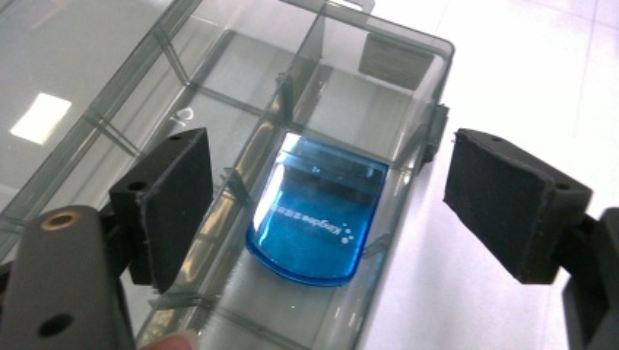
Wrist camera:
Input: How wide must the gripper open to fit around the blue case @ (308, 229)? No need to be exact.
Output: About 0.05 m, judging by the image.
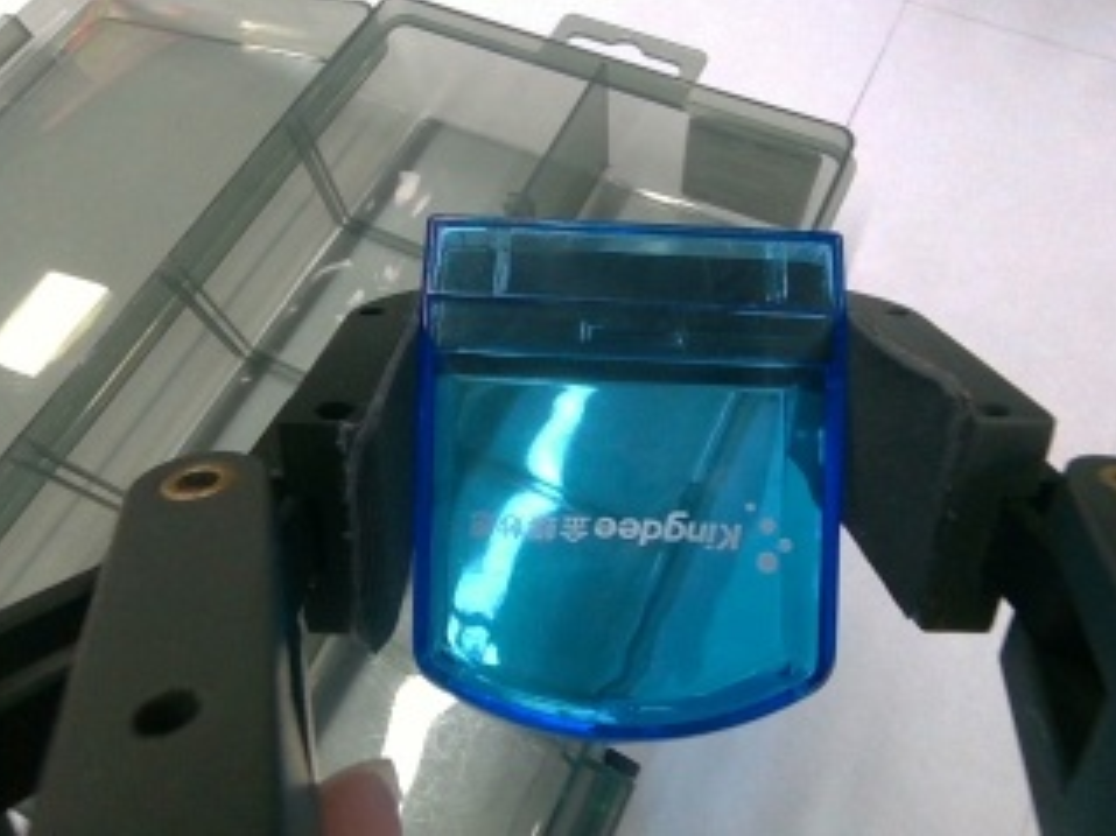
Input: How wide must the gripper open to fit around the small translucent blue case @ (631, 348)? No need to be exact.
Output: About 0.05 m, judging by the image.
